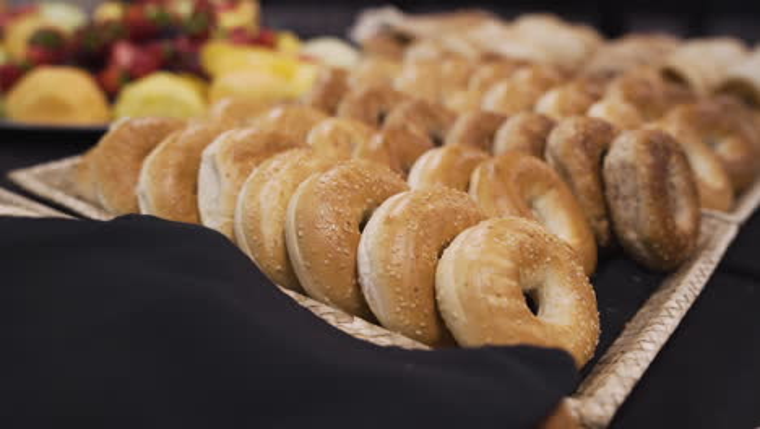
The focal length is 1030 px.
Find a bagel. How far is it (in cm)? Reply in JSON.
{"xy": [507, 283], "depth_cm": 61.7}
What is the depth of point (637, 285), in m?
0.756
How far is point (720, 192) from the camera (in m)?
0.868
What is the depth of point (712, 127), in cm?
92.0
